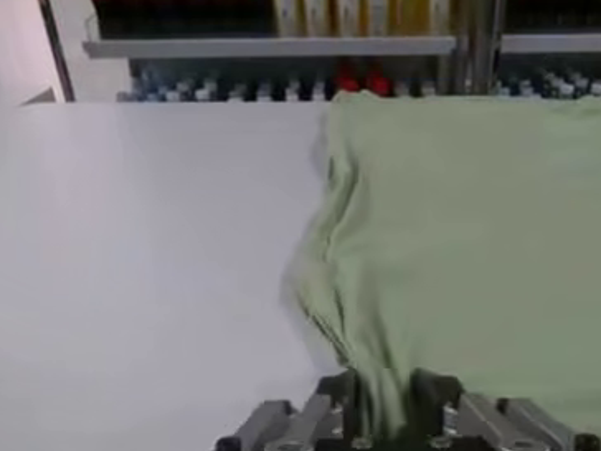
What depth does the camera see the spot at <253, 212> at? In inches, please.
13.8
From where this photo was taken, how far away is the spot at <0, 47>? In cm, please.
210.6
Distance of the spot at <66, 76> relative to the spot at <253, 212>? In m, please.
1.138
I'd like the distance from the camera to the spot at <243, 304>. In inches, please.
10.7
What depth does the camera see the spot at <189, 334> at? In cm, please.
25.5
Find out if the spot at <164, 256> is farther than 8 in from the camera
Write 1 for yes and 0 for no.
1
